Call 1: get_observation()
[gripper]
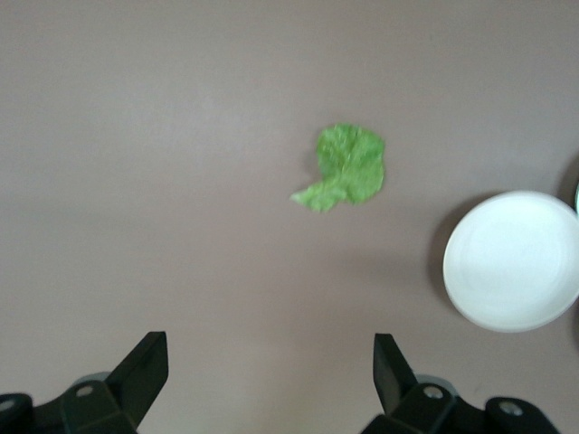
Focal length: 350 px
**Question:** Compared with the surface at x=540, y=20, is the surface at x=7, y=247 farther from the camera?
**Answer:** Yes

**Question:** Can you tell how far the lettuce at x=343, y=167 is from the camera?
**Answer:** About 57.2 cm.

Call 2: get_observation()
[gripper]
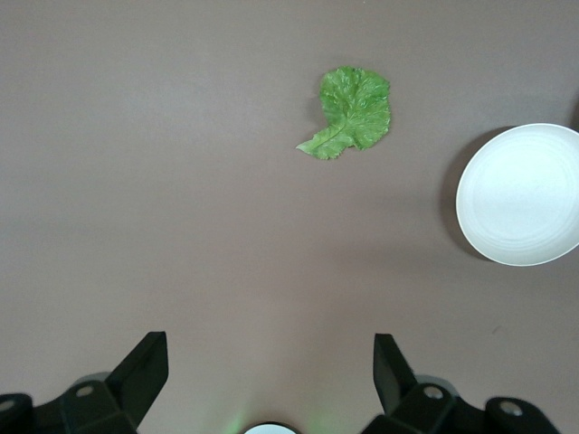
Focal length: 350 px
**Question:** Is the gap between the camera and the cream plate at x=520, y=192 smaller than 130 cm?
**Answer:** Yes

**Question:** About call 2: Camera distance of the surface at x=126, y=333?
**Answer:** Approximately 67.5 cm.

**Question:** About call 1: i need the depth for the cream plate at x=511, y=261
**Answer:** 57.2 cm or so.

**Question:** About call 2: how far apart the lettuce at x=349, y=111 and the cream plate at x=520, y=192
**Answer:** roughly 30.6 cm

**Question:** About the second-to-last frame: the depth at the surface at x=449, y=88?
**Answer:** Somewhere near 54.8 cm.

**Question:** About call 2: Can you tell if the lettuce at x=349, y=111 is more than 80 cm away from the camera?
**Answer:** No

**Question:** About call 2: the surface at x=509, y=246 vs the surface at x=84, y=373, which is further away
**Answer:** That's the surface at x=84, y=373.

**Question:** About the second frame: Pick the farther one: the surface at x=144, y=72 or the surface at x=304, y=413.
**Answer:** The farther one is the surface at x=304, y=413.

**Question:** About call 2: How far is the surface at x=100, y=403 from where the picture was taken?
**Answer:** About 10.2 cm from the camera.

